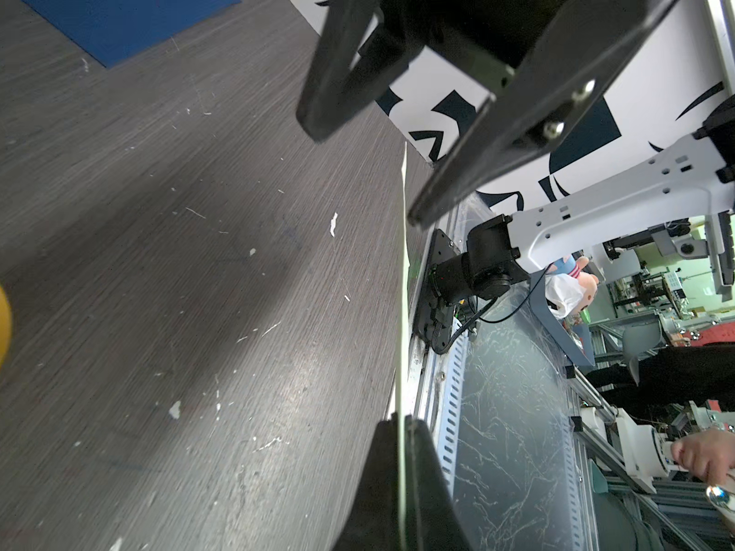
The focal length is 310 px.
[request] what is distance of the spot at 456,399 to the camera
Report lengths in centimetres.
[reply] 44.0 centimetres, roughly.
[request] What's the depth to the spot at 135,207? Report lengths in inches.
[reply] Maybe 10.3 inches.
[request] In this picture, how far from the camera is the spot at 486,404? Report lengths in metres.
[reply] Looks like 0.484 metres.
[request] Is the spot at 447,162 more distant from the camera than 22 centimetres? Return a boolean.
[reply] false
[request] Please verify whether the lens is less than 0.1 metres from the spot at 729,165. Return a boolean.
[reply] false
